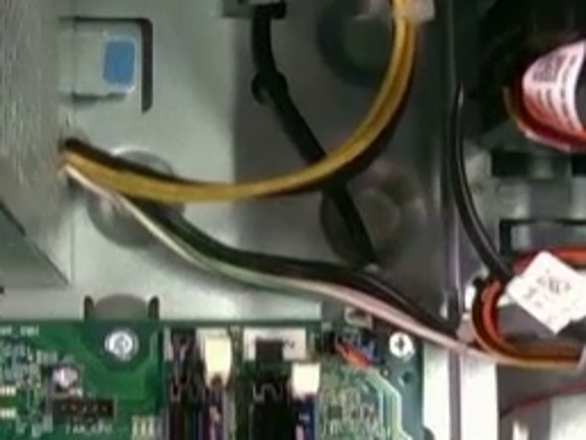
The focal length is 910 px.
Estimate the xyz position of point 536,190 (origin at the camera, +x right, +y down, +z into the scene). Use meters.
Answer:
(0.066, -0.007, 0.259)

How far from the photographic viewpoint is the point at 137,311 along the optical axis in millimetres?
237

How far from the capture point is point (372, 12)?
0.871 feet

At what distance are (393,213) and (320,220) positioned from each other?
0.021 meters

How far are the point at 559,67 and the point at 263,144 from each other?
8.6 cm

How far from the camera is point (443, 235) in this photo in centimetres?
25.7

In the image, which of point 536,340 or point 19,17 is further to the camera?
point 536,340

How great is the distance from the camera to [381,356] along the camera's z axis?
23.7cm

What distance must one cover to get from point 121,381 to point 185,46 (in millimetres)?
94

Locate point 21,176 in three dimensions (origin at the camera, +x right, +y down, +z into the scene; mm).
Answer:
(-42, -7, 139)

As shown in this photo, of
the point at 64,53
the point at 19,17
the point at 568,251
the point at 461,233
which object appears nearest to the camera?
the point at 19,17

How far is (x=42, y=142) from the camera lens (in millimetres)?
171

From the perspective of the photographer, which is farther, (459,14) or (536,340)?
(459,14)

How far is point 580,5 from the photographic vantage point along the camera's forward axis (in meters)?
0.194

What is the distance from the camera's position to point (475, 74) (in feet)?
0.852

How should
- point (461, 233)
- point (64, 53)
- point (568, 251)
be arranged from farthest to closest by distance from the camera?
1. point (461, 233)
2. point (64, 53)
3. point (568, 251)

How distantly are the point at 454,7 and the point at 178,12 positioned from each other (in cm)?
7.6

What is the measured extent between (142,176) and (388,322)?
0.072 m

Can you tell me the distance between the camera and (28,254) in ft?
0.552

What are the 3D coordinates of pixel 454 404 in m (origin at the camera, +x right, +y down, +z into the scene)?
(0.043, 0.050, 0.246)

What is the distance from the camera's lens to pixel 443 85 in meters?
0.262

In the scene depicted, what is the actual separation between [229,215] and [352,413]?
6.2 cm

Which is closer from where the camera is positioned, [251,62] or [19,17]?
[19,17]
